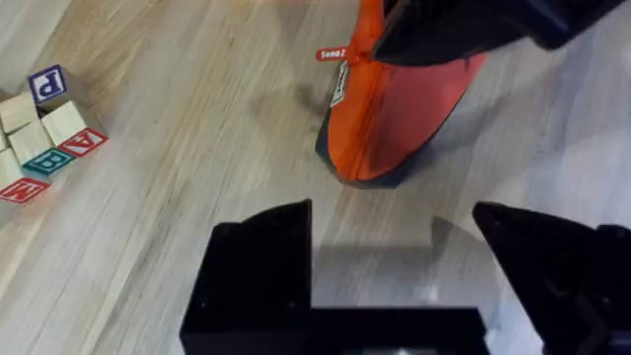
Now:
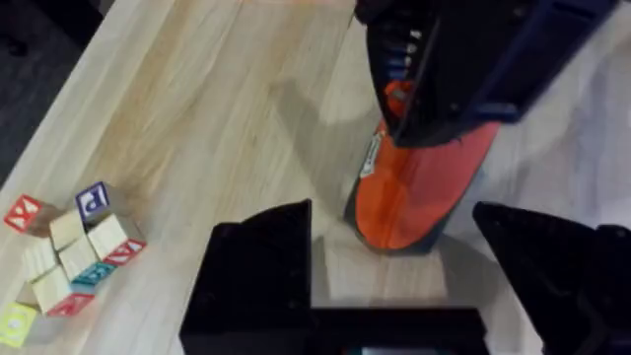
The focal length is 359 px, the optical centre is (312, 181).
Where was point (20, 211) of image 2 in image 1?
out of view
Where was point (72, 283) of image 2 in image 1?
[23, 168]
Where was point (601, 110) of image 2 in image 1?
[586, 50]
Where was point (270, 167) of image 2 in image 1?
[246, 71]
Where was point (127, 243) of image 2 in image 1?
[86, 133]
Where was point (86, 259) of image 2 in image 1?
[39, 145]
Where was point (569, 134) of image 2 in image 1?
[551, 70]
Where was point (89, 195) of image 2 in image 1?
[43, 78]
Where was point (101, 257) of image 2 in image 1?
[55, 144]
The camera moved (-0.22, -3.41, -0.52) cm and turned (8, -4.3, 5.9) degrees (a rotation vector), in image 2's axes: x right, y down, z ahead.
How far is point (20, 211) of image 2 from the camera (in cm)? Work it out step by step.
Match in image 1: out of view, so can't triangulate
Depth by eye ≈ 33.7 cm
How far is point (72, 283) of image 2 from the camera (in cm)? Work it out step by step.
Match in image 1: (23, 168)
Lens distortion: small
Without the rotation = (23, 168) rotated by (-8, 4.3, -5.9) degrees = (65, 245)
Shift in y = 245 - 283 = -38 px
Pixels from centre = 245 - 181 = 64 px
Depth = (focal length × move down - pixels from centre × move ahead) / shift = (359 × (-3.41) - 64 × (-0.52)) / (-38) = (-1224.19 - (-33.28)) / (-38) = -1190.91 / (-38) = 31.3 cm
